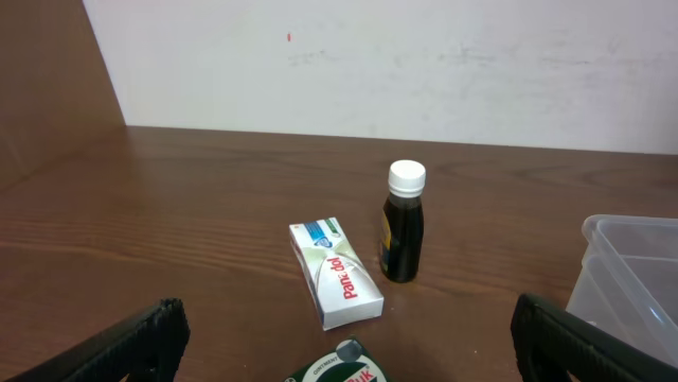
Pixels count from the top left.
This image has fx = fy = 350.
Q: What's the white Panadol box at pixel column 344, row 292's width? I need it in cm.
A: I'd estimate 4.9 cm.
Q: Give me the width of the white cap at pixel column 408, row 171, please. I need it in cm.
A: roughly 2.8 cm
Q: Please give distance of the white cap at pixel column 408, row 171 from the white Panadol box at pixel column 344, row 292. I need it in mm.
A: About 109 mm, straight-line.
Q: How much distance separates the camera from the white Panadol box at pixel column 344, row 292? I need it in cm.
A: Close to 27.6 cm.
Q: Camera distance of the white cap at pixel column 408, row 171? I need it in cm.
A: Around 27.6 cm.
